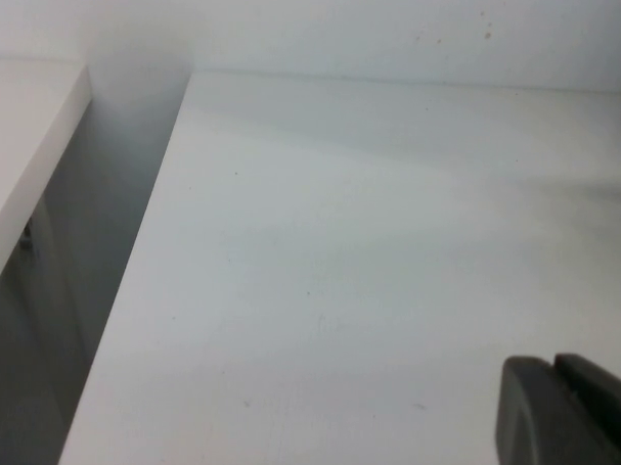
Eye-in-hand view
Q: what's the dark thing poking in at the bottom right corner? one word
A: gripper
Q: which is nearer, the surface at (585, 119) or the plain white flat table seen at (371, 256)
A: The plain white flat table seen at (371, 256) is closer.
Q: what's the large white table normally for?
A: It's for putting things on or working at.
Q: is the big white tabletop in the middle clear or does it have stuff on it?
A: It's clear, with just a few small marks on the surface.
